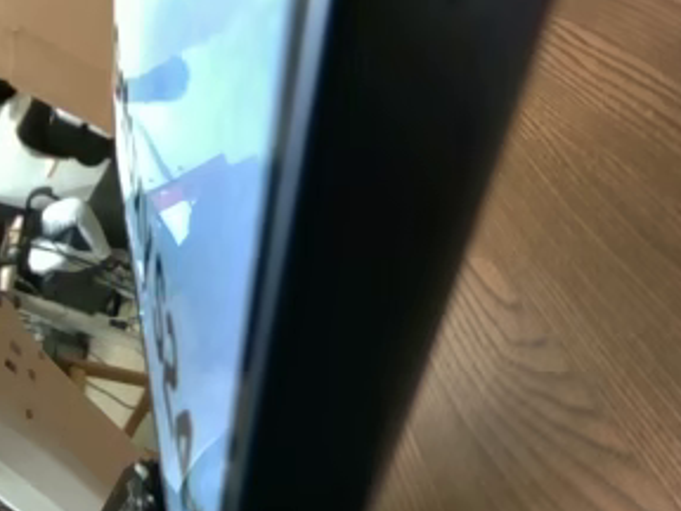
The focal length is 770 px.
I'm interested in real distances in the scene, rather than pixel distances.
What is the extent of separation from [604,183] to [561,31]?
0.518ft

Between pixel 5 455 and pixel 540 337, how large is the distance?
32.2 cm

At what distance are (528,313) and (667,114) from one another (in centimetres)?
14.5

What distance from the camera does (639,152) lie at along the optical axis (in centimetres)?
49.6

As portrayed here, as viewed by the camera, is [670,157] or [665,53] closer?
[670,157]

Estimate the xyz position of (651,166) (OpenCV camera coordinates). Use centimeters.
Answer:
(17.9, -5.3, 48.5)

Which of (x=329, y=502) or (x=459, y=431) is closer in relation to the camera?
(x=329, y=502)

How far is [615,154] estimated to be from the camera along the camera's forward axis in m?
0.511

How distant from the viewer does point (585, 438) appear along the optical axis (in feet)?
1.462

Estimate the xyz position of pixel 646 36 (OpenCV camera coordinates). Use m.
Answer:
(0.195, -0.143, 0.530)

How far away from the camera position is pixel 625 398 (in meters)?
0.435

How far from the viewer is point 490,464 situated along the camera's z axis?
49.0 centimetres

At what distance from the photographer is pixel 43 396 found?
34.3cm

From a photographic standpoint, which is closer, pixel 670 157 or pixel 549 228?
pixel 670 157

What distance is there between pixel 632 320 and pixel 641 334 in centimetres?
1.1

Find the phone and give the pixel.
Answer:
(384, 159)

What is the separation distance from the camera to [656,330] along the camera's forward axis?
1.439 ft

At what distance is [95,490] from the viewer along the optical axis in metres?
0.366
